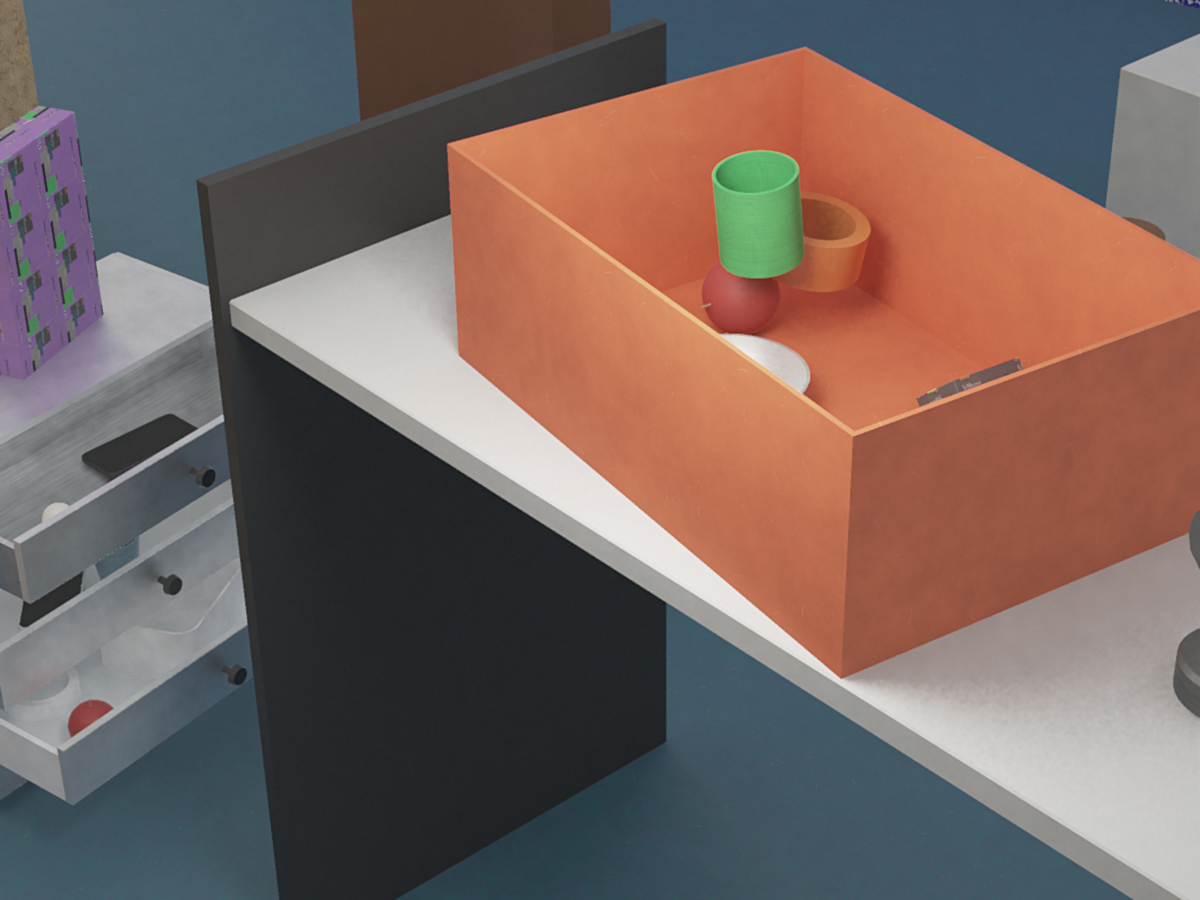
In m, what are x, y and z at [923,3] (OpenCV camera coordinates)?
(0.728, -1.004, 5.360)

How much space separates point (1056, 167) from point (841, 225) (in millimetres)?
2471

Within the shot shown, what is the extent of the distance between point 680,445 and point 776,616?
0.163 m

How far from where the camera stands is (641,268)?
2.334 metres

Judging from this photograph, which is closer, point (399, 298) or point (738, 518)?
point (738, 518)

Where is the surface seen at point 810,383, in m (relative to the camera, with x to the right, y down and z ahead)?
(0.195, -0.062, 2.206)

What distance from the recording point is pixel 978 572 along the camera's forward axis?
73.45 inches

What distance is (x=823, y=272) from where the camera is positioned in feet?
7.265

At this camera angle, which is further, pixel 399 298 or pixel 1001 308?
pixel 399 298

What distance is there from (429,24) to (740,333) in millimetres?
1651

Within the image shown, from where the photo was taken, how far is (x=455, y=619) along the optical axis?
2781 millimetres

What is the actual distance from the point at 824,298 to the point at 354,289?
1.535 feet

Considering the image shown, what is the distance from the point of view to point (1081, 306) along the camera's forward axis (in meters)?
2.076

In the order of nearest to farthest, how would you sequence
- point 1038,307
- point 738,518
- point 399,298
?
point 738,518
point 1038,307
point 399,298

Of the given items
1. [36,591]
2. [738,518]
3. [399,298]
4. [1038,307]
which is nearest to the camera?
[738,518]

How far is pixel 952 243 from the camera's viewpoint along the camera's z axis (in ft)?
7.247

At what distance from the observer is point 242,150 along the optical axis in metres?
4.751

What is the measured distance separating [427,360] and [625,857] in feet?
3.106

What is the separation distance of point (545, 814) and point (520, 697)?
0.673 ft

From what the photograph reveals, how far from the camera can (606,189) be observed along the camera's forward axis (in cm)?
226.5

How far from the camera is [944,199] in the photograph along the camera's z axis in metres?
2.199

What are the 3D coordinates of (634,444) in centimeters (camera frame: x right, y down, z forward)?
(2.9, -0.5, 201.1)
